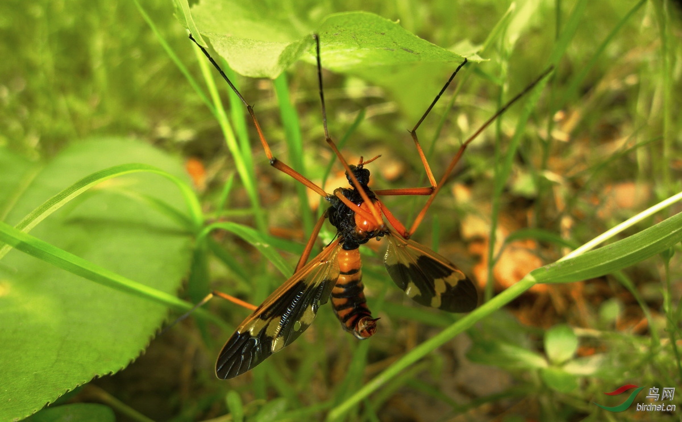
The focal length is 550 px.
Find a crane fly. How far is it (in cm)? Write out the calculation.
Location: (345, 253)
Opposite edges: (225, 378), (547, 70)
Size in pixels = sqrt((547 - 225)**2 + (378 - 70)**2) = 446 px
Actual size ~ 5.0 cm
Depth = focal length * actual size / size in pixels = 550 * 5.0 / 446 = 6.2 cm
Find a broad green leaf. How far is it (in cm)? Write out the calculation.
Location: (339, 47)
Opposite edges: (194, 20), (480, 59)
Size in pixels = sqrt((480 - 194)**2 + (59 - 20)**2) = 289 px
Actual size ~ 3.0 cm
Depth = focal length * actual size / size in pixels = 550 * 3.0 / 289 = 5.7 cm
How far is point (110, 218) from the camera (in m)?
0.069
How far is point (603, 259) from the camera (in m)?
0.052
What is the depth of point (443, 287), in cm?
6.3
